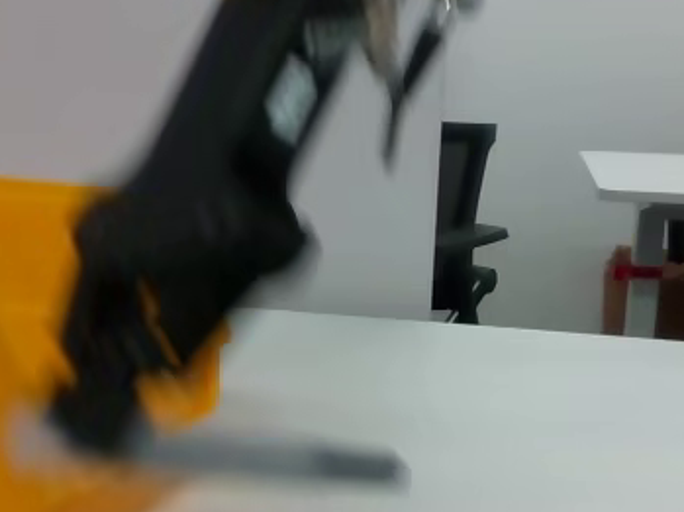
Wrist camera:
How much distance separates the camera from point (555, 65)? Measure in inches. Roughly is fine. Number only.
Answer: 112
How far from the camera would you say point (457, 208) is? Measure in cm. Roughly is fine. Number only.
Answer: 189
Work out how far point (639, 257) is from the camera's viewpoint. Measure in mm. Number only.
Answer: 2305
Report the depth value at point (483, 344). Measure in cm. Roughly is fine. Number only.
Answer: 75
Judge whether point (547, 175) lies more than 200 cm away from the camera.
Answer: Yes
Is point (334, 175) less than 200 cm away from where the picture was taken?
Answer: Yes
